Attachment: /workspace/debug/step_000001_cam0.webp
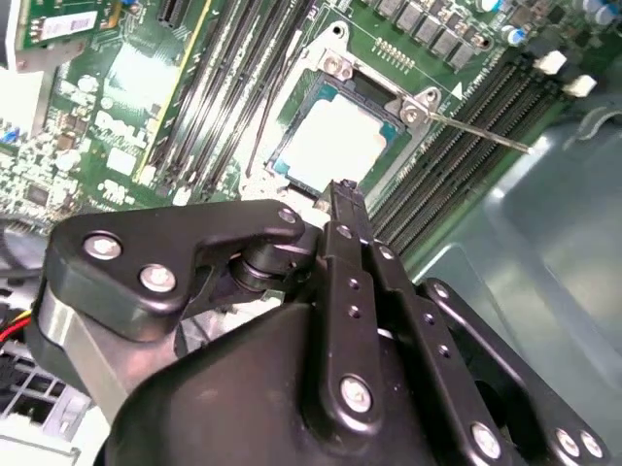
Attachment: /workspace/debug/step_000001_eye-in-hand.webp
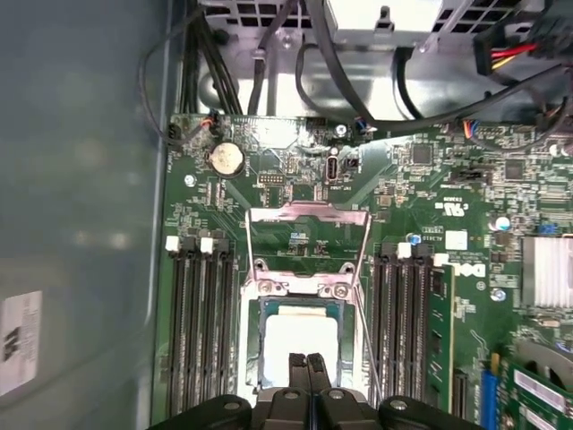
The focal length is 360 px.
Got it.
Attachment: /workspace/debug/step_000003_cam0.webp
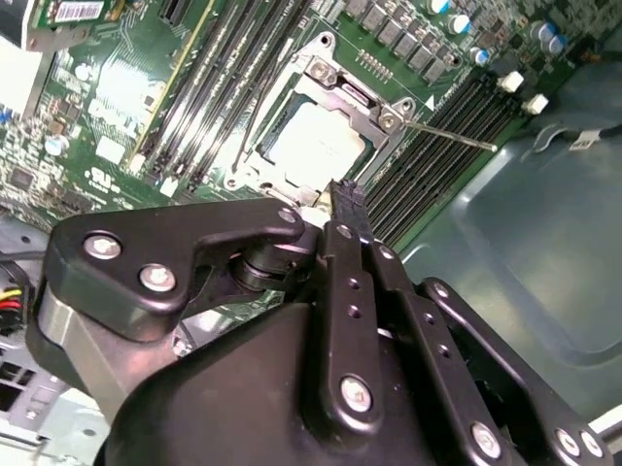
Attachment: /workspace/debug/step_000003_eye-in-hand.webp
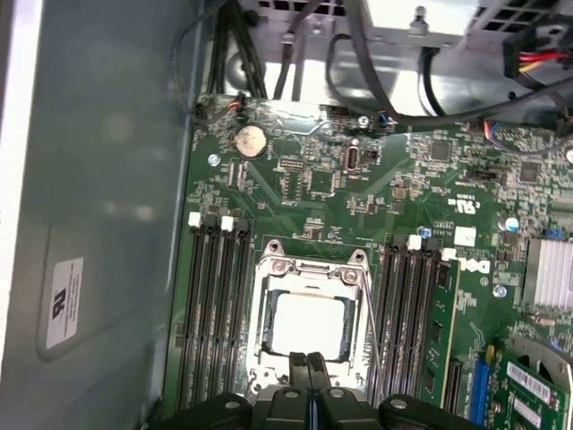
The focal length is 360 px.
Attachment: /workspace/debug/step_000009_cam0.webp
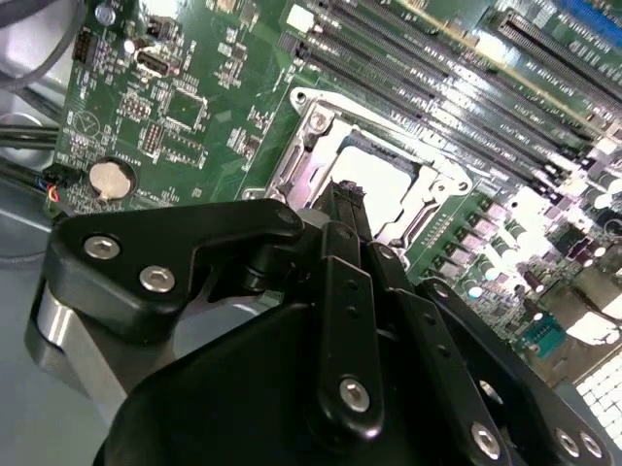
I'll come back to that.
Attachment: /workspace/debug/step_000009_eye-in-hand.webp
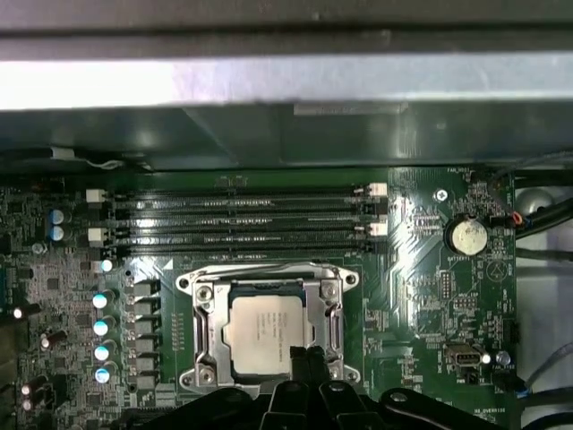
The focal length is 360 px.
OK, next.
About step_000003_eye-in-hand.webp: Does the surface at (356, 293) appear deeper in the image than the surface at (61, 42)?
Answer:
yep
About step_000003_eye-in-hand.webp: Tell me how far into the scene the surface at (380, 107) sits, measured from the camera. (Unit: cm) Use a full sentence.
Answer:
The camera sees the surface at (380, 107) at a depth of 23.9 cm.
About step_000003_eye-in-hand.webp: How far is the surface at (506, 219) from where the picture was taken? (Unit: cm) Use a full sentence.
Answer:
Looking through the camera, the surface at (506, 219) is about 22.7 cm away.
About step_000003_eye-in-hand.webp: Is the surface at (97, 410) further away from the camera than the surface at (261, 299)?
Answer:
nope
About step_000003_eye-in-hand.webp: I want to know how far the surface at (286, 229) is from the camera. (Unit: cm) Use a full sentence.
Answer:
The image puts the surface at (286, 229) at a depth of 23.3 cm.
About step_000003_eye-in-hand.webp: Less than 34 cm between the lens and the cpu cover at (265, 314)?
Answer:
yep
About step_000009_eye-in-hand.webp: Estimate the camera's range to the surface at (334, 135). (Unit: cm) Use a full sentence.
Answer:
The image puts the surface at (334, 135) at a depth of 12.7 cm.
